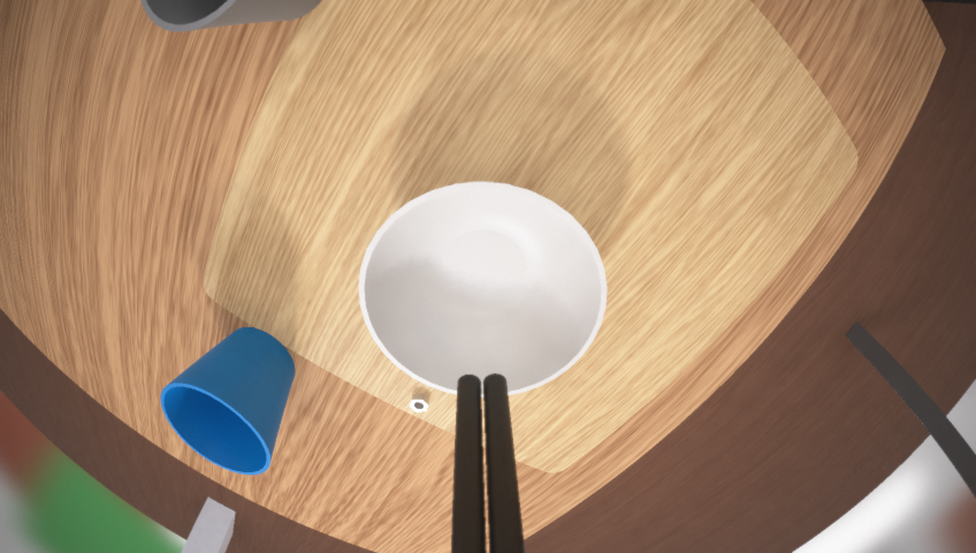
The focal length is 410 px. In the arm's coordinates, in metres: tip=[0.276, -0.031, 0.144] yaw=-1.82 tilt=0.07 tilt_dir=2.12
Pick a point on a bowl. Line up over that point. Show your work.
Bowl: pixel (482, 287)
Going straight down, the gripper lands at: (487, 258)
Offset right in the image ~ -0.003 m
Offset up in the image ~ -0.019 m
Image right, in the arm's axes = (cos(yaw), sin(yaw)) = (cos(-1.82), sin(-1.82)) = (-0.247, -0.969)
Image up, in the arm's axes = (-sin(yaw), cos(yaw)) = (0.969, -0.247)
Move = offset right * image right + offset up * image up = -0.003 * (-0.247, -0.969) + (-0.019) * (0.969, -0.247) = (-0.018, 0.008) m
New position = tip + move = (0.276, -0.031) + (-0.018, 0.008) = (0.258, -0.023) m
Length of the move = sqrt((-0.018)**2 + 0.008**2) = 0.01970 m
Lined up already (within 0.02 m)? 0.01970 < 0.02, so yes
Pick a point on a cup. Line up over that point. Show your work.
Cup: pixel (243, 386)
Going straight down, the gripper lands at: (487, 258)
Offset right in the image ~ -0.153 m
Offset up in the image ~ -0.059 m
Image right, in the arm's axes = (cos(yaw), sin(yaw)) = (cos(-1.82), sin(-1.82)) = (-0.247, -0.969)
Image up, in the arm's axes = (-sin(yaw), cos(yaw)) = (0.969, -0.247)
Move = offset right * image right + offset up * image up = -0.153 * (-0.247, -0.969) + (-0.059) * (0.969, -0.247) = (-0.019, 0.163) m
New position = tip + move = (0.276, -0.031) + (-0.019, 0.163) = (0.257, 0.132) m
Length of the move = sqrt((-0.019)**2 + 0.163**2) = 0.164 m
Lined up already (within 0.02 m)? 0.164 >= 0.02, so no
